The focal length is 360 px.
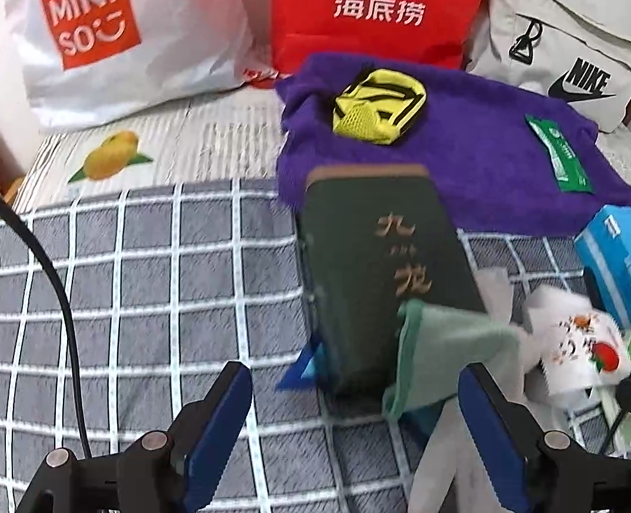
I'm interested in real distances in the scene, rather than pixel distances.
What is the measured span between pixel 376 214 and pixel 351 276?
0.04 meters

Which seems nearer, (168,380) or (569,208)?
(168,380)

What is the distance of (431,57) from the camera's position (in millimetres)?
362

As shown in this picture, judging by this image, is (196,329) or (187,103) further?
(187,103)

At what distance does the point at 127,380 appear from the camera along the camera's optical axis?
7.38 inches

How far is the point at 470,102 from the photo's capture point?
14.64 inches

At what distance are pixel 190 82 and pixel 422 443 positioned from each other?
0.35 meters

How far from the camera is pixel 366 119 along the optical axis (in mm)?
291

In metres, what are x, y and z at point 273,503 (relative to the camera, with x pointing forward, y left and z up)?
(0.154, 0.025, -0.126)

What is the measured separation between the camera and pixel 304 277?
0.748ft

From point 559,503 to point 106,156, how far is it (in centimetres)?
37.8

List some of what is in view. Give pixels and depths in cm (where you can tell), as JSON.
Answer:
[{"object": "grey checked blanket", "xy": [126, 313], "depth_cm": 21.0}, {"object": "white tissue pack", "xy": [579, 343], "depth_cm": 16.9}, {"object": "purple towel", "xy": [479, 160], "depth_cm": 31.1}, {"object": "green sachet", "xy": [561, 155], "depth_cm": 33.1}, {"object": "white Miniso bag", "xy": [109, 7]}, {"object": "pale green cloth", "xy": [444, 355], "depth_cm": 13.2}]

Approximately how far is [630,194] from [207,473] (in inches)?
16.40

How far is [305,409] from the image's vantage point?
0.18 m

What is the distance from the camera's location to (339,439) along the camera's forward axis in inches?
7.04

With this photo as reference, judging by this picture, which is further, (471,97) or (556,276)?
(471,97)

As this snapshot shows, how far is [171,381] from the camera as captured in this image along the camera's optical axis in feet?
0.62

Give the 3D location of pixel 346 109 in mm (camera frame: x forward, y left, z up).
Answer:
(303, -25, 131)
